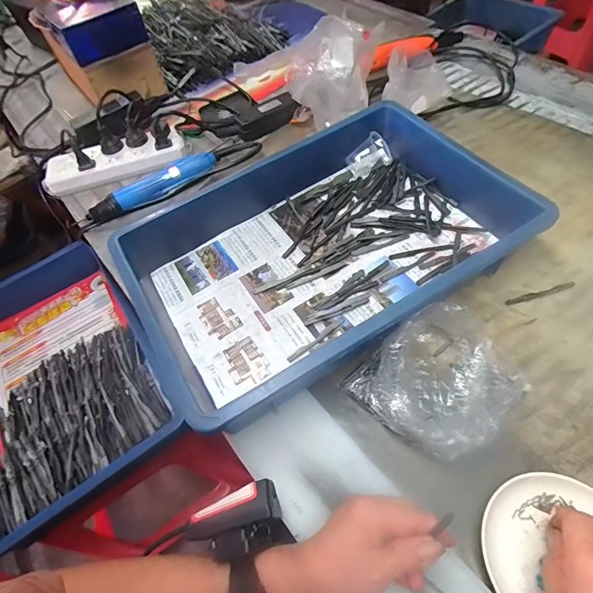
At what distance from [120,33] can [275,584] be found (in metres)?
0.803

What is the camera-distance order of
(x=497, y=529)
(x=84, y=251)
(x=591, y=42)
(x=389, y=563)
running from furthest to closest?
(x=591, y=42) → (x=84, y=251) → (x=497, y=529) → (x=389, y=563)

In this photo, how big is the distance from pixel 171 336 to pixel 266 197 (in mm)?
233

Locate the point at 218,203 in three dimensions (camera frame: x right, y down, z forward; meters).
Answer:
(-0.103, -0.122, 0.502)

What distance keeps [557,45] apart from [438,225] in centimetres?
174.4

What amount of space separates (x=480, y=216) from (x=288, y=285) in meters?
0.264

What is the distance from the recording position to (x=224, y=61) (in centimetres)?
77.4

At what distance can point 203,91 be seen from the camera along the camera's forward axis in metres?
0.763

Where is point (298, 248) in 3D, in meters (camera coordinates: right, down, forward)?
(0.003, -0.063, 0.502)

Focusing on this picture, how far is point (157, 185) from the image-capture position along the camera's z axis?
58.4 centimetres

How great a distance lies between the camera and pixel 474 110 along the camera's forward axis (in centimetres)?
62.5

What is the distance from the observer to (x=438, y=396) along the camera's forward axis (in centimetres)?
38.9

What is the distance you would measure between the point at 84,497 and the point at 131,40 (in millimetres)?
725

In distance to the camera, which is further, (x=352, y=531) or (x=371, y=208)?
(x=371, y=208)

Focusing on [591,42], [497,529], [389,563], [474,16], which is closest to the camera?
[389,563]

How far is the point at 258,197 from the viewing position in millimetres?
529

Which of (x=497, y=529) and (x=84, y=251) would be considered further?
(x=84, y=251)

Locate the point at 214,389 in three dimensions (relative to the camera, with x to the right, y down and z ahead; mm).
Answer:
(-87, 98, 405)

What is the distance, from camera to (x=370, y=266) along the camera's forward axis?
473 mm

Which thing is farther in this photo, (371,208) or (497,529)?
(371,208)

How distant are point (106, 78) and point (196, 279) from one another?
1.456 ft

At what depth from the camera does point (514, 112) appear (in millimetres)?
611

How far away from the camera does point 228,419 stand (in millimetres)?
310
